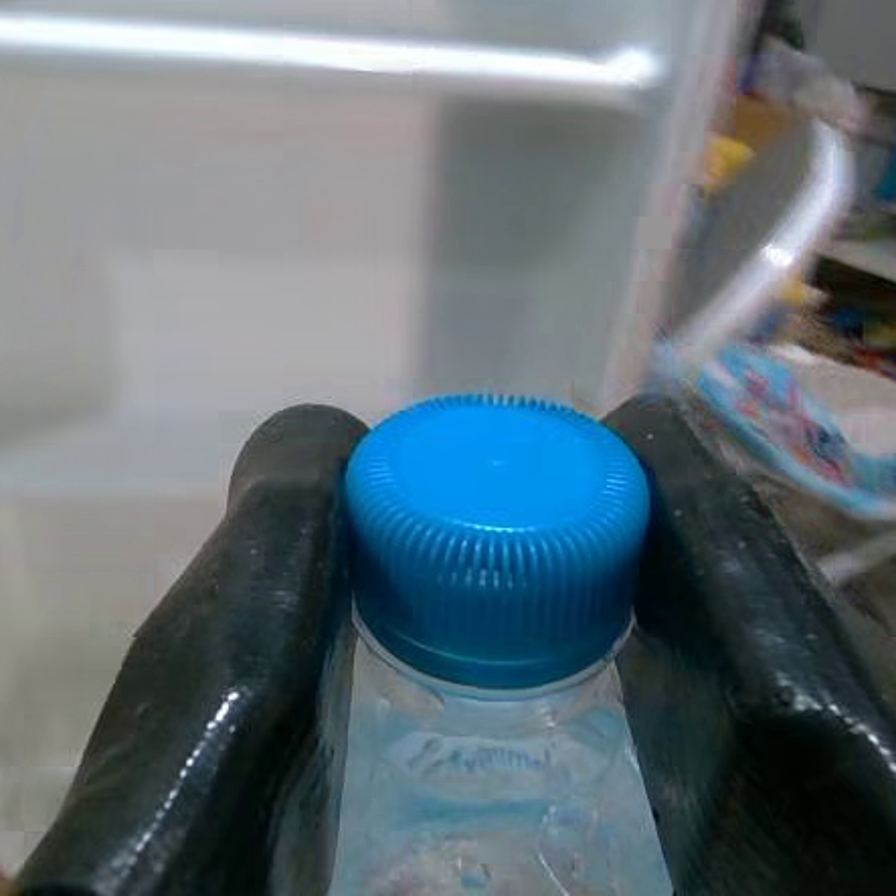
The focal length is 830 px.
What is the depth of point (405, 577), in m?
0.073
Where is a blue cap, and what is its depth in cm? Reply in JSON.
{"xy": [500, 510], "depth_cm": 7.3}
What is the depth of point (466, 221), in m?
0.419
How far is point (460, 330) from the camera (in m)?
0.453
